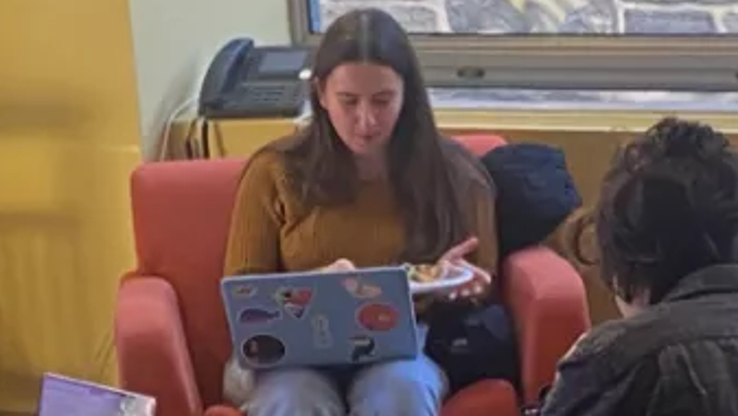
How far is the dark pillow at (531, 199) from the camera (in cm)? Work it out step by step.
Opposite edges: (523, 141), (544, 243)
Physical size ≈ 18.7 cm
Size in pixels = √((544 - 523)² + (243 - 141)²) = 104 px
Focal length ≈ 2210 px
Distance from the camera = focal length · physical size / size in pixels = 2210 · 18.7 / 104 = 397.4 cm
